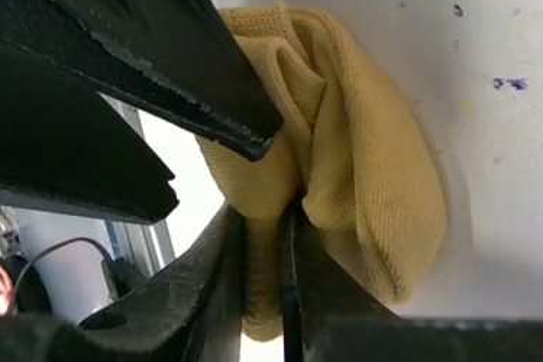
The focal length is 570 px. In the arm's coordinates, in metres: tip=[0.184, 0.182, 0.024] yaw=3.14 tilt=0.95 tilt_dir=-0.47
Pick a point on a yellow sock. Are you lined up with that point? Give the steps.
Yellow sock: pixel (368, 161)
Going straight down, the gripper lands at: (312, 192)
Gap right in the image ≈ 0.035 m
Gap up in the image ≈ 0.032 m
Image right, in the arm's axes = (cos(yaw), sin(yaw)) = (cos(3.14), sin(3.14)) = (-1.000, 0.002)
Image up, in the arm's axes = (-sin(yaw), cos(yaw)) = (-0.002, -1.000)
Move = gap right * image right + gap up * image up = 0.035 * (-1.000, 0.002) + 0.032 * (-0.002, -1.000) = (-0.035, -0.032) m
Target = tip + move = (0.184, 0.182) + (-0.035, -0.032) = (0.149, 0.150) m
Length of the move = sqrt((-0.035)^2 + (-0.032)^2) = 0.047 m
Lined up (within 0.02 m)? 0.047 >= 0.02, so no
